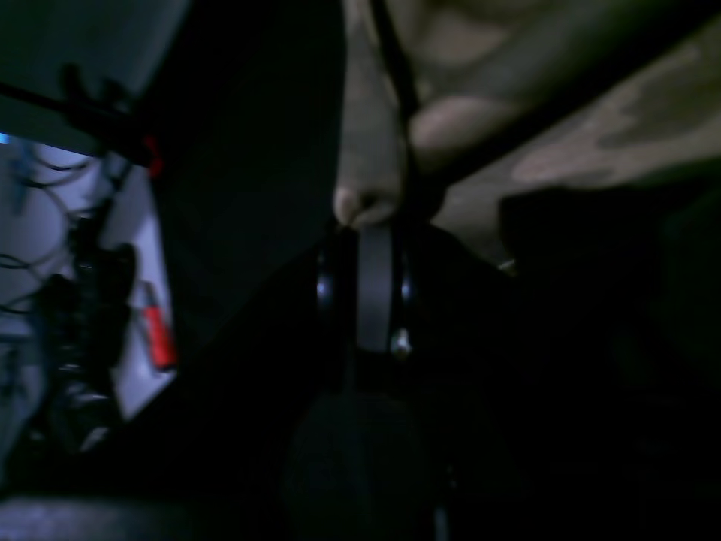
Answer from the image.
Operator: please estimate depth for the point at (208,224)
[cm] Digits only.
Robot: 38.5
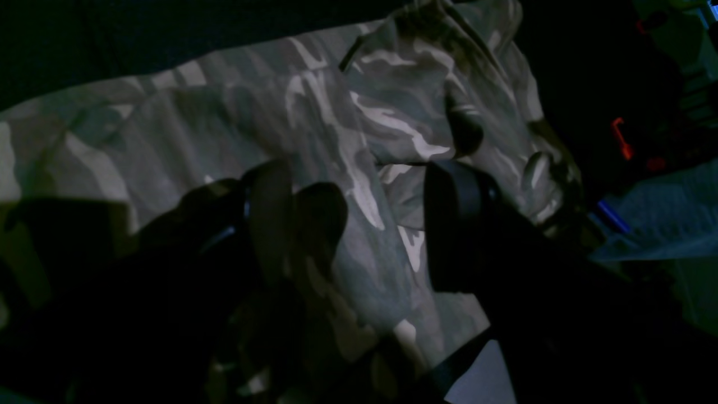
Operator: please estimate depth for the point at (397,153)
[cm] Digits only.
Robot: 18.3
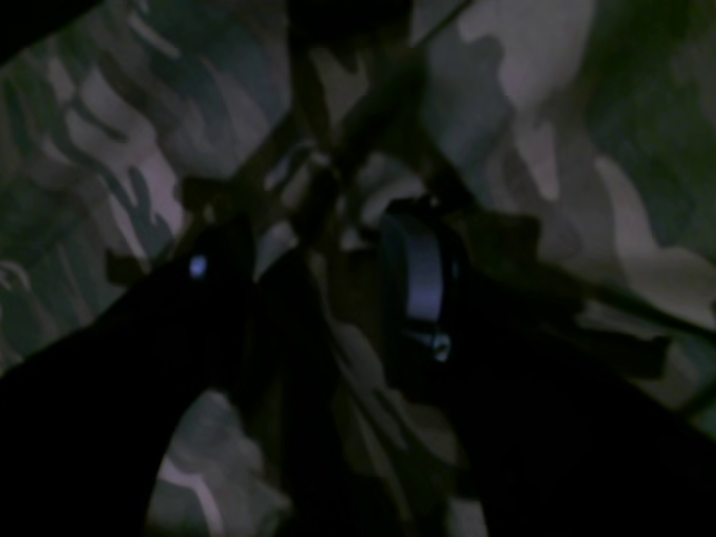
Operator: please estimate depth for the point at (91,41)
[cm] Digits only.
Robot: 12.9
